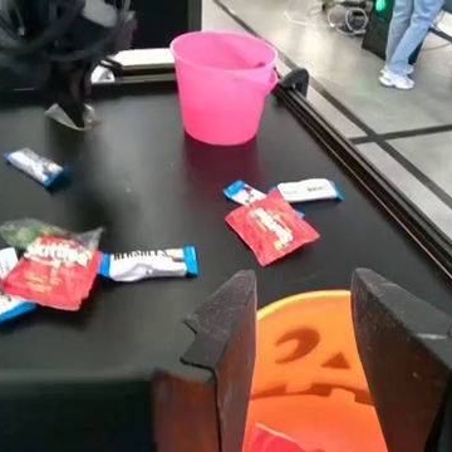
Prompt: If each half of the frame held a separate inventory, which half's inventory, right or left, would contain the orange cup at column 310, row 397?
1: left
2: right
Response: 2

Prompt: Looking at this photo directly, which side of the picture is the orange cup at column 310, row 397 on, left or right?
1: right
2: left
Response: 1

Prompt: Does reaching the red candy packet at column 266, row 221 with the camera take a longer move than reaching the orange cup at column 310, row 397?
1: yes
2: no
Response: 1

